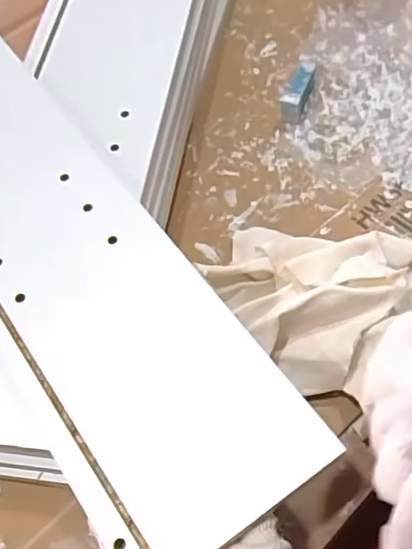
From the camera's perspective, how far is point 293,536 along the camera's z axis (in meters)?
0.312

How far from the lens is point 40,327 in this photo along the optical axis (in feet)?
1.065

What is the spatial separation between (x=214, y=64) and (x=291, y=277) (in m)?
0.254

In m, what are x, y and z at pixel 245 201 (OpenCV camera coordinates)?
(0.033, -0.054, 0.451)

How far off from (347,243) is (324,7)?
0.979ft

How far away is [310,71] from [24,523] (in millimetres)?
411

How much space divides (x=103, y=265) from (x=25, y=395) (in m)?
0.088

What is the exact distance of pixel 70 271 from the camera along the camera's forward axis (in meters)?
0.340

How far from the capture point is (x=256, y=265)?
14.81 inches

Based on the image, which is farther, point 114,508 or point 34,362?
point 34,362

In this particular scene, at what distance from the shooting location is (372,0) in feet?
1.864

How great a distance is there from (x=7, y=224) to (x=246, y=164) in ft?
0.655

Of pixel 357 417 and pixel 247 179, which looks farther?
pixel 247 179

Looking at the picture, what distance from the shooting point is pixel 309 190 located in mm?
450

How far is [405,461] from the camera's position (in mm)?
219

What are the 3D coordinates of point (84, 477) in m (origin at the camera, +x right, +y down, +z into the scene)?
(-0.061, 0.104, 0.271)

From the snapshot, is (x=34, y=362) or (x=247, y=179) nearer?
(x=34, y=362)

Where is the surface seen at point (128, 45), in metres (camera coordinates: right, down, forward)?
(-0.070, -0.212, 0.579)

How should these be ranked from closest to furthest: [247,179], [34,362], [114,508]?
[114,508] → [34,362] → [247,179]

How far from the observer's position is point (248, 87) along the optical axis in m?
0.520

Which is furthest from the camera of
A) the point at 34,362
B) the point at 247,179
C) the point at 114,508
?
the point at 247,179

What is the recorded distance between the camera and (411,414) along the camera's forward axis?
0.219m
